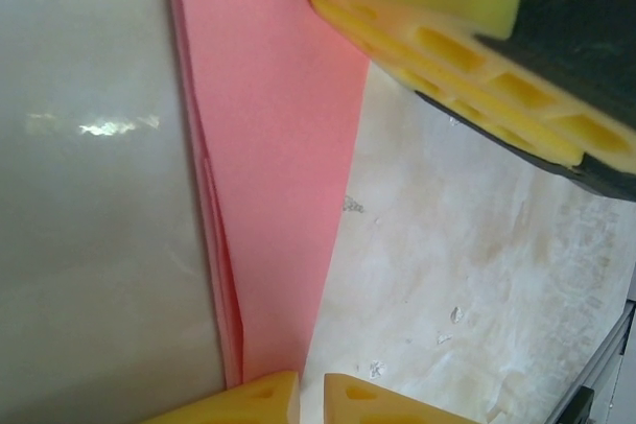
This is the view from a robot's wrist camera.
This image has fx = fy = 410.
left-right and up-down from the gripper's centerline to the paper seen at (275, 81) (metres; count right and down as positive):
(-0.006, -0.065)
